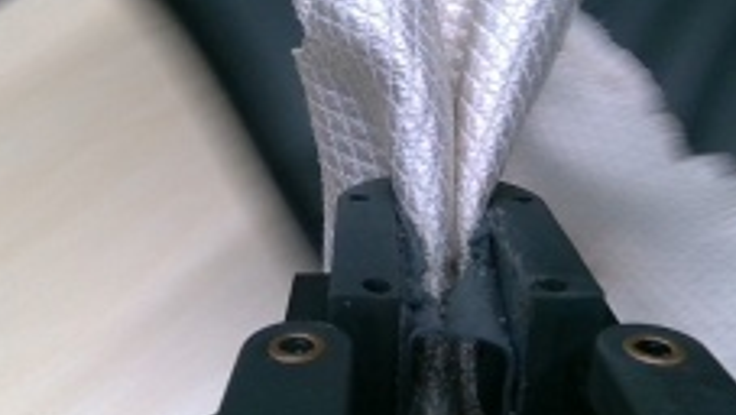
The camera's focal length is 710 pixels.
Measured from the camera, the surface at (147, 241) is 32.7 cm away.
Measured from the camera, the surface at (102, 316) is 31.1 cm away.
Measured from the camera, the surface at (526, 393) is 7.8 cm away.
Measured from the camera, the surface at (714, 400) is 6.3 cm away.
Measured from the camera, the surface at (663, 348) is 7.2 cm away.
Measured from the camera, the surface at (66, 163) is 36.7 cm away.
